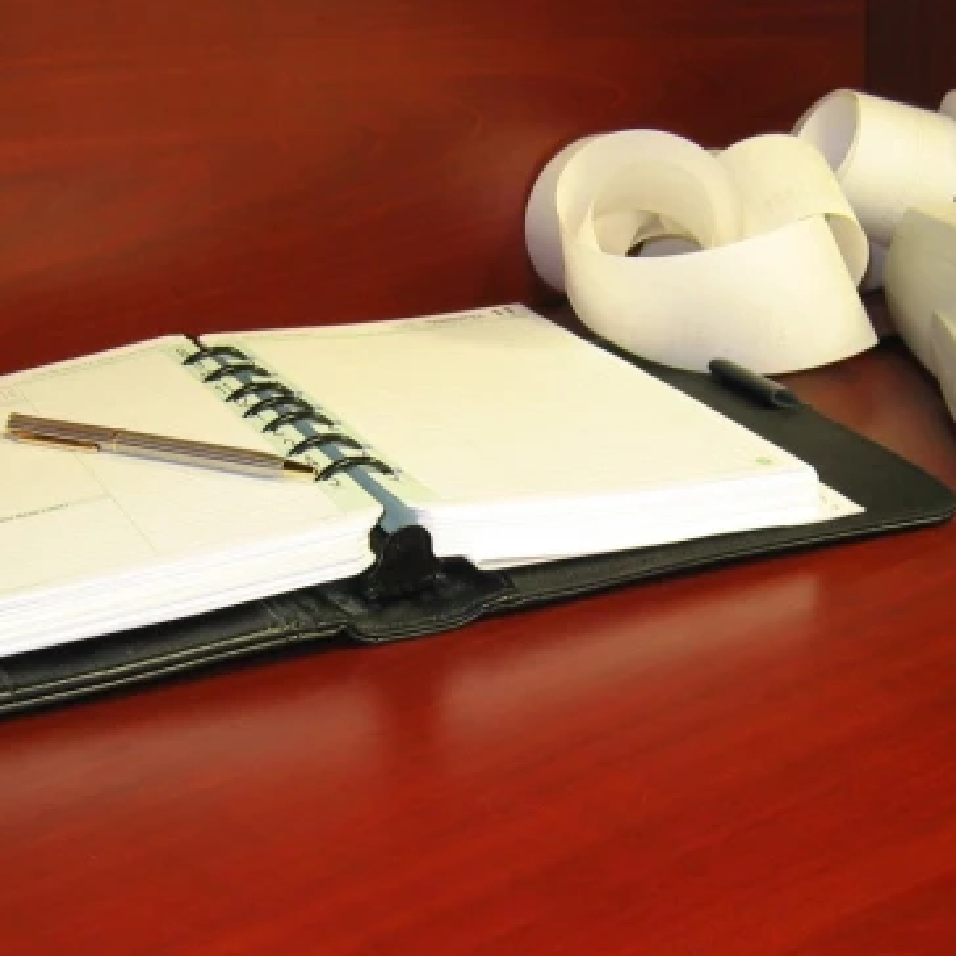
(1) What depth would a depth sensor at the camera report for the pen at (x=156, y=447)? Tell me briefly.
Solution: 0.888 m or so.
